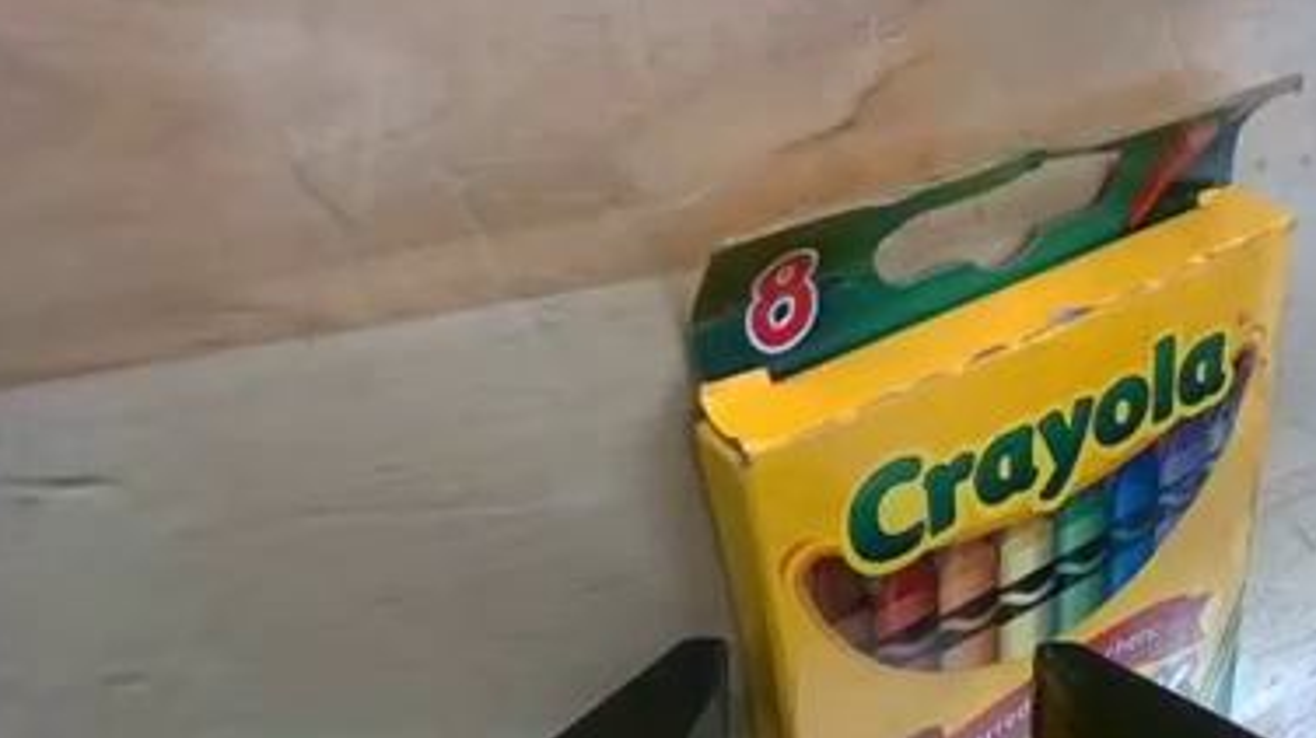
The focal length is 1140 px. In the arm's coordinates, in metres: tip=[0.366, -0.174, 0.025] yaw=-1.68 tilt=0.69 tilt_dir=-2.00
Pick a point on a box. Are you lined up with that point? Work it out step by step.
Box: pixel (1009, 547)
Going straight down, the gripper lands at: (874, 678)
Gap right in the picture ≈ 0.017 m
Gap up in the picture ≈ 0.009 m
Picture right, in the arm's axes = (cos(yaw), sin(yaw)) = (cos(-1.68), sin(-1.68)) = (-0.109, -0.994)
Picture up, in the arm's axes = (-sin(yaw), cos(yaw)) = (0.994, -0.109)
Move = gap right × picture right + gap up × picture up = 0.017 × (-0.109, -0.994) + 0.009 × (0.994, -0.109) = (0.007, -0.018) m
New position = tip + move = (0.366, -0.174) + (0.007, -0.018) = (0.373, -0.192) m
Length of the move = √(0.007² + (-0.018)²) = 0.019 m
Lined up (within 0.02 m)? 0.019 < 0.02, so yes
